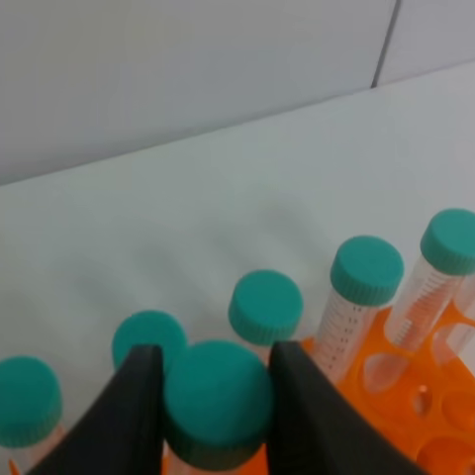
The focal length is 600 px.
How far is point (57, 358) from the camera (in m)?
0.28
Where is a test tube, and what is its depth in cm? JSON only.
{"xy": [219, 400], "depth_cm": 10.4}
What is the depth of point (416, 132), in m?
0.42
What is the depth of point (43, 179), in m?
0.38
